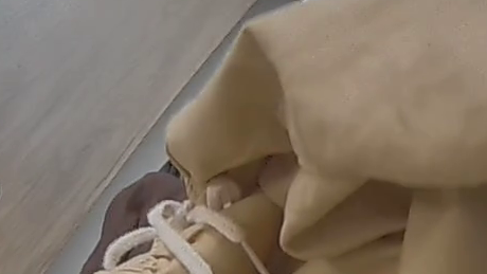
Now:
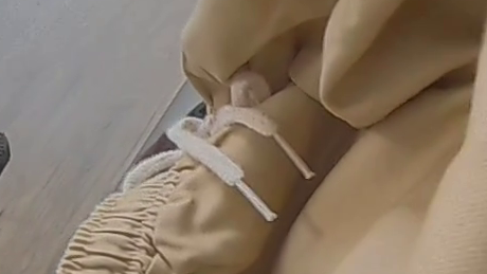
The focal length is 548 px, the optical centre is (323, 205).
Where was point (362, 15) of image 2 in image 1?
[315, 199]
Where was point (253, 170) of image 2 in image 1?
[220, 270]
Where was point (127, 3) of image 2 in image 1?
[115, 27]
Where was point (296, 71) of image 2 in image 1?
[265, 181]
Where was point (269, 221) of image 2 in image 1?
out of view
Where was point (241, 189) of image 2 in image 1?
out of view
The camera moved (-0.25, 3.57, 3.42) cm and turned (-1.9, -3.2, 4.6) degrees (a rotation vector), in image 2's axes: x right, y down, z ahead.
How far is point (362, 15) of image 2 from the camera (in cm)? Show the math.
Same point in image 1: (315, 199)
Lens distortion: too large to triangulate
Estimated depth ≈ 11.9 cm
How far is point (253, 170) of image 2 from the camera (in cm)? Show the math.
Same point in image 1: (220, 270)
Lens distortion: small
Corrected for the turn = (220, 270) rotated by (1.9, 3.2, -4.6) degrees = (256, 258)
Parallax in y = 258 - 170 = 88 px
Pixels from centre = 258 - 205 = 53 px
Depth = (focal length · move down - pixels from centre · move ahead) / parallax = (548 · 3.57 - 53 · 3.42) / 88 = (1956.36 - 181.26) / 88 = 1775.1 / 88 = 20.2 cm
